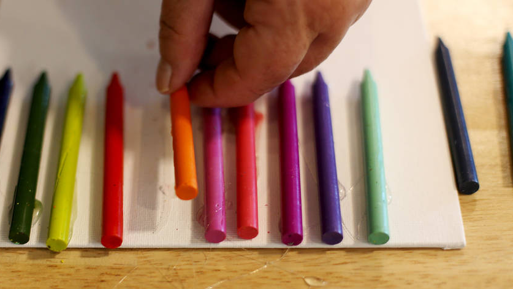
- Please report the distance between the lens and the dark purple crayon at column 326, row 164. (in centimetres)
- Roughly 28 centimetres.
